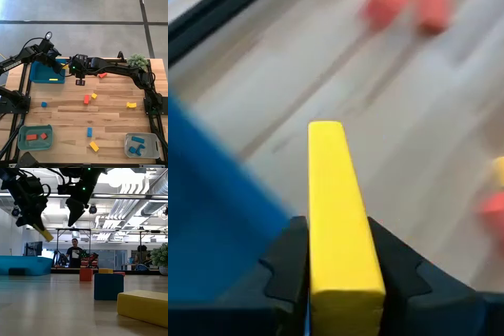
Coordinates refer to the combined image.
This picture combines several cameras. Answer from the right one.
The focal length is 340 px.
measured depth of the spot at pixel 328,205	9.2 centimetres.
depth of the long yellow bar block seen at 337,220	8.6 centimetres.
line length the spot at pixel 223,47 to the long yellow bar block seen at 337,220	24.9 centimetres.
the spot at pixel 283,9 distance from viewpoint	31.3 centimetres.
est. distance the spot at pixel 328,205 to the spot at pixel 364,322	3.2 centimetres.
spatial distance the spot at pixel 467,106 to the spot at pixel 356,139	13.5 centimetres.
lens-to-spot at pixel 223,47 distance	28.5 centimetres.
